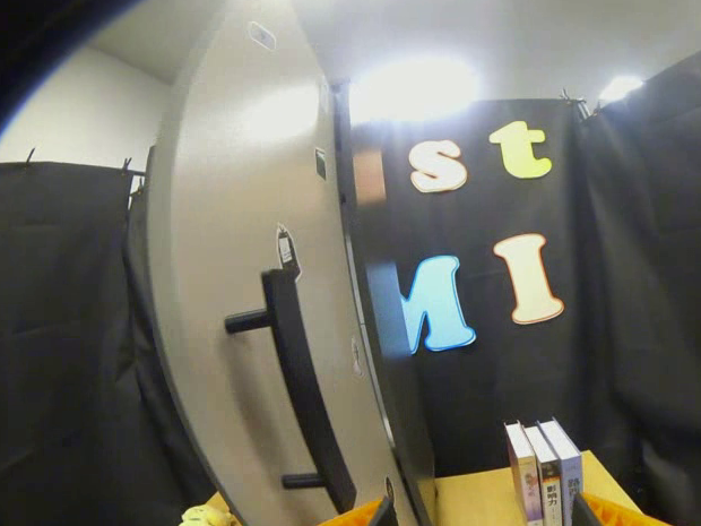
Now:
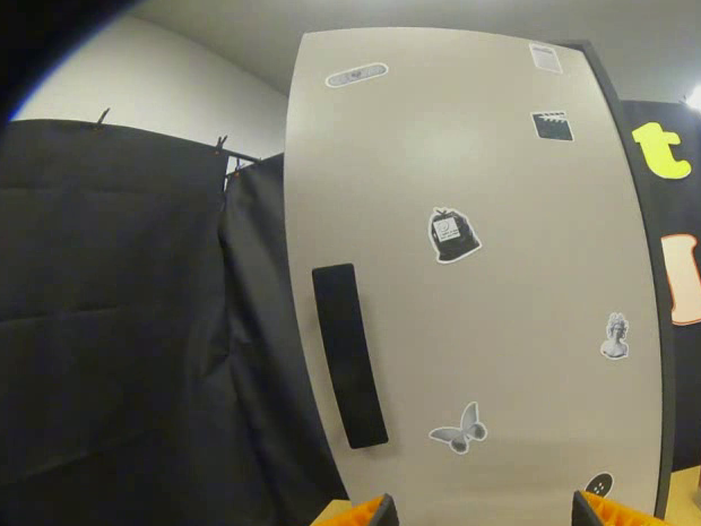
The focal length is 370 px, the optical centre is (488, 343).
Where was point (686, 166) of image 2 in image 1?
[547, 164]
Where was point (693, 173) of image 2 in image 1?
[554, 170]
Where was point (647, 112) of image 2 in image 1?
[515, 111]
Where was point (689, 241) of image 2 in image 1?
[537, 240]
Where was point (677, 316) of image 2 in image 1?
[520, 315]
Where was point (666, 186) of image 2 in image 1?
[521, 185]
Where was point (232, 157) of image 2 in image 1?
[136, 176]
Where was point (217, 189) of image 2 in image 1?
[121, 209]
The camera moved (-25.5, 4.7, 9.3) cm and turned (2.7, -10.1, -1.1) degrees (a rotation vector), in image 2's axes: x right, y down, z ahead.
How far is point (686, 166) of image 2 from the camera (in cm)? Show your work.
Same point in image 1: (547, 164)
Lens distortion: too large to triangulate
Depth by eye ~ 95.6 cm
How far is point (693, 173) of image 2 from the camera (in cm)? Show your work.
Same point in image 1: (554, 170)
Lens distortion: too large to triangulate
Depth by eye ~ 95.4 cm
